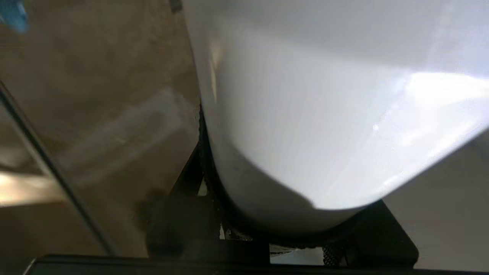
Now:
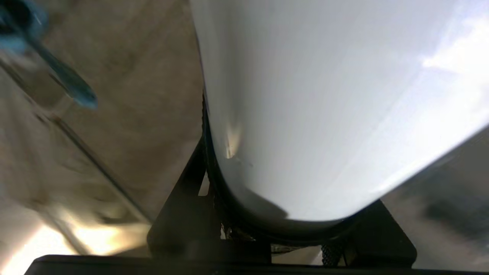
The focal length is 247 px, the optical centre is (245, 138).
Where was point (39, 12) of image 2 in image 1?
out of view
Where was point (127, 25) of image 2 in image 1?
out of view
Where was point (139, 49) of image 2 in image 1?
out of view
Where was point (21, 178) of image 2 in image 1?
out of view
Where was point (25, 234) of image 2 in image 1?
out of view
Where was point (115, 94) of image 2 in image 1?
[48, 23]
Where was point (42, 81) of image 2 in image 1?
out of view
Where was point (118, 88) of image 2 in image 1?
[54, 17]
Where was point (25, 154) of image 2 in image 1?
out of view
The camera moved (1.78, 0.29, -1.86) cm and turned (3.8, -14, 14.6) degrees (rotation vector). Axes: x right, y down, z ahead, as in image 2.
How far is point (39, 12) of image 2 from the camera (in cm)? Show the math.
In image 1: out of view, so can't triangulate
Depth by eye ~ 44.9 cm
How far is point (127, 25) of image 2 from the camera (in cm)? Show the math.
In image 1: out of view, so can't triangulate
Depth by eye ~ 77.4 cm
